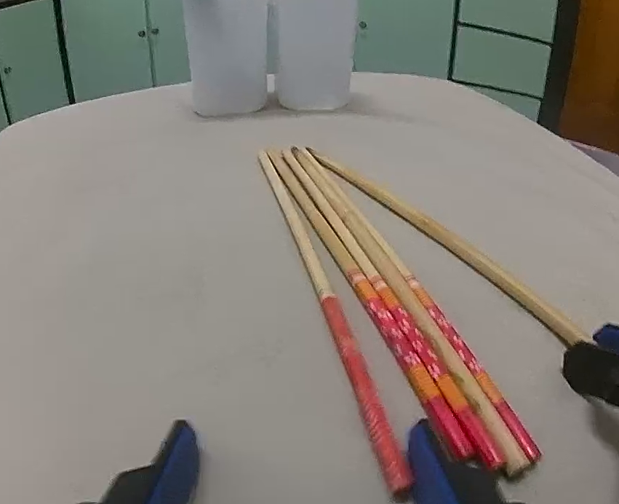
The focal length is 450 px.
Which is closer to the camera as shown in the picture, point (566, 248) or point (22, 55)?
point (566, 248)

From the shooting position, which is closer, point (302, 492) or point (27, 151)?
point (302, 492)

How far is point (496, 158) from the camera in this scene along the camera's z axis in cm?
31.2

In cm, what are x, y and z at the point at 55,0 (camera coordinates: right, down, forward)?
(-110.6, -118.3, 154.2)

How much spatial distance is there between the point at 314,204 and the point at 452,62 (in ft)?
5.09

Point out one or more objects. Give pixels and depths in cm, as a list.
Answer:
- painted chopsticks [395, 318]: 15.8 cm

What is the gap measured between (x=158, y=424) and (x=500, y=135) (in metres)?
0.35

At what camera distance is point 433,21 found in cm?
144.3

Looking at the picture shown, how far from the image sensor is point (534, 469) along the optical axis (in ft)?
0.36

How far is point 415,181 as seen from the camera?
26.6 cm

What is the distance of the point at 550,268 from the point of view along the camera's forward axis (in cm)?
19.7

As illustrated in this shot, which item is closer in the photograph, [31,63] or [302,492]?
[302,492]

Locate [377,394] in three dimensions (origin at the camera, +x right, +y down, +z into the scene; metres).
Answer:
(0.022, 0.045, 0.135)

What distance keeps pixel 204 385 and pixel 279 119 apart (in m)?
0.28

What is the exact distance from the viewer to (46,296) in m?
0.18

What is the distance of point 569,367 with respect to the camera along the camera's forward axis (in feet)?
0.45

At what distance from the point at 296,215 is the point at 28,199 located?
0.619 ft

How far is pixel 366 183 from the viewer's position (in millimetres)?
250
